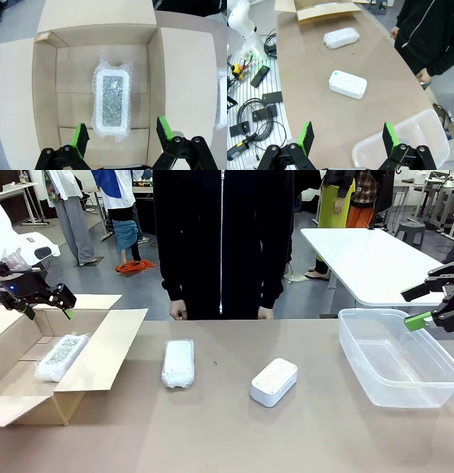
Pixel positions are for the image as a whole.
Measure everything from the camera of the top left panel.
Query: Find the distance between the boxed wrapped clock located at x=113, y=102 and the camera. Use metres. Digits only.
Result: 0.266
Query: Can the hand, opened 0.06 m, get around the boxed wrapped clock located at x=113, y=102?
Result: no
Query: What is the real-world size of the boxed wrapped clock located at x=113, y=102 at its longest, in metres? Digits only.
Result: 0.151
